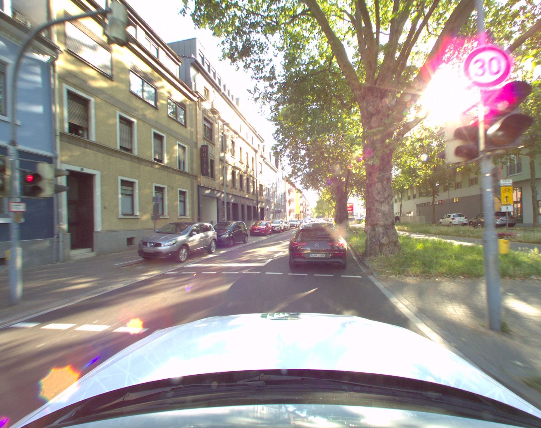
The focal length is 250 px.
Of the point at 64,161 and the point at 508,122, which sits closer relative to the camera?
the point at 508,122

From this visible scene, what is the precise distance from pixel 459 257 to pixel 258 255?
714cm

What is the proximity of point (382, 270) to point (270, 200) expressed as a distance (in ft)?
125

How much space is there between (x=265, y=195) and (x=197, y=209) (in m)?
22.3

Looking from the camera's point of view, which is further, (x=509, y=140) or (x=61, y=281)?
(x=61, y=281)

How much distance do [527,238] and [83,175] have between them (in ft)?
65.9

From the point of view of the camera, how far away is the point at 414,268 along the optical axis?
6621 millimetres

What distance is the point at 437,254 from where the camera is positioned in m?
7.54

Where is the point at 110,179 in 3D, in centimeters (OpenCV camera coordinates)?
(-779, -167, 1231)

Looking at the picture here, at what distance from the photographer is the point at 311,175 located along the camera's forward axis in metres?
37.9

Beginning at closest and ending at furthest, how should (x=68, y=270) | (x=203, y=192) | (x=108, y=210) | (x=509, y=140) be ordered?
1. (x=509, y=140)
2. (x=68, y=270)
3. (x=108, y=210)
4. (x=203, y=192)

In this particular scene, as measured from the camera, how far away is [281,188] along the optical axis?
5592 cm

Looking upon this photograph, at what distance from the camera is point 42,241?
30.4 ft

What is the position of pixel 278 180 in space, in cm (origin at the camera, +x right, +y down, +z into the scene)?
(174, -707, 5391)

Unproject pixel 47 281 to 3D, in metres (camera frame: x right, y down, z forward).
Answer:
(-6.16, 1.86, 6.94)

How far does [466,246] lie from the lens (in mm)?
9761

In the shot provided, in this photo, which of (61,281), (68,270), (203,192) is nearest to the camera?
(61,281)

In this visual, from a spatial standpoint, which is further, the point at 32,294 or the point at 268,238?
the point at 268,238

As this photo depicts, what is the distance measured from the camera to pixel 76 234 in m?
11.5

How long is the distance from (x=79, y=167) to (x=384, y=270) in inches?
495

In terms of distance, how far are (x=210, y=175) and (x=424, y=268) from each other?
19416 mm

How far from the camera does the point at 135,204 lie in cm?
1381

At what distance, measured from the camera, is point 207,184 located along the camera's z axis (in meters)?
21.5
